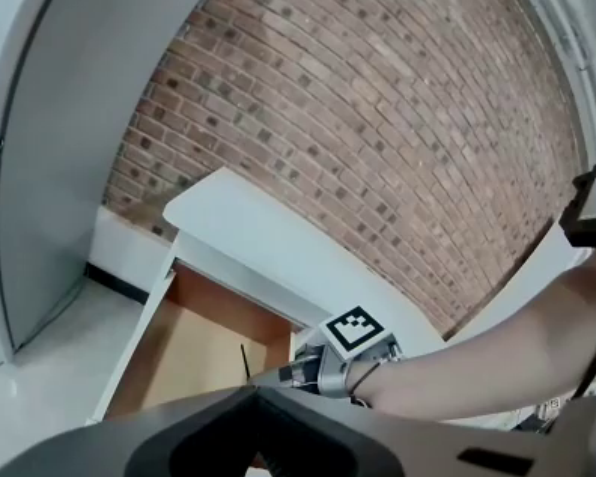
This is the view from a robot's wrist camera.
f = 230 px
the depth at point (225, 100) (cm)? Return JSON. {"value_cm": 72}
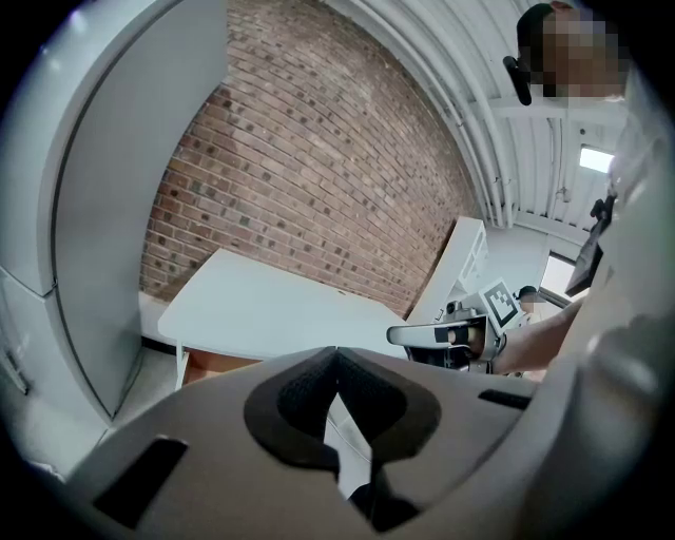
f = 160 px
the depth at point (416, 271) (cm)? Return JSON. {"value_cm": 147}
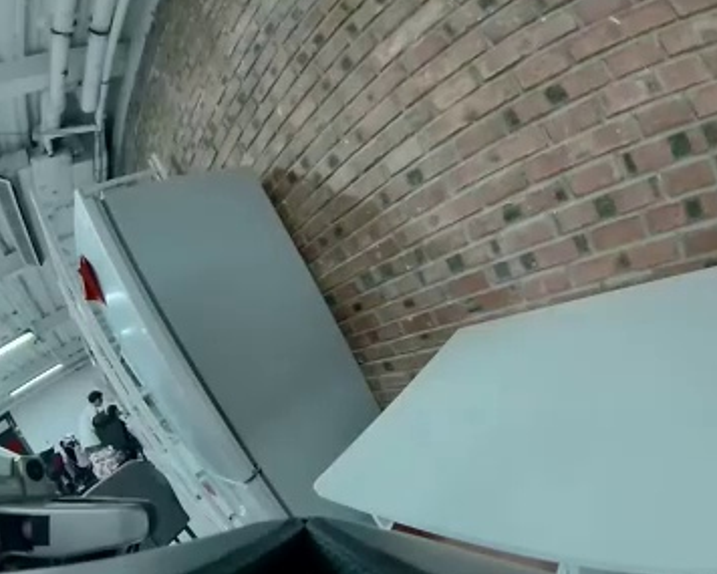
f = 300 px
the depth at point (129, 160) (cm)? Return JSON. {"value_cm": 168}
